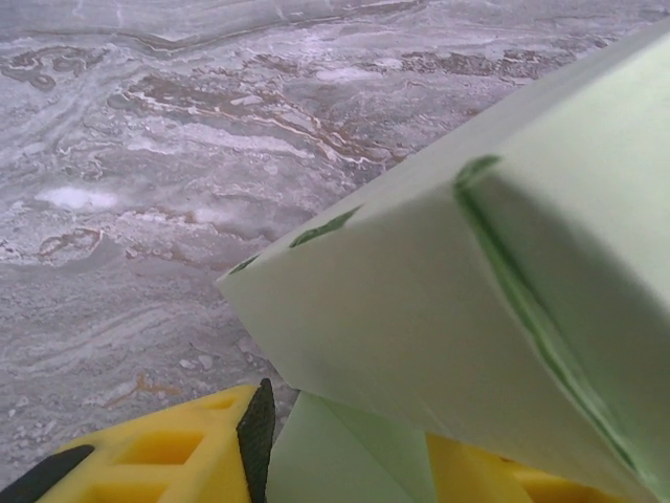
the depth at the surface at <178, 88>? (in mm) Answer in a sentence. The depth of the surface at <178, 88> is 224 millimetres.
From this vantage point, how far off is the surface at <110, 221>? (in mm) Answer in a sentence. The surface at <110, 221> is at a depth of 163 millimetres.
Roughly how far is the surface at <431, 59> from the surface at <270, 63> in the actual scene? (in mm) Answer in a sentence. The segment joining the surface at <431, 59> and the surface at <270, 63> has a length of 101 millimetres.
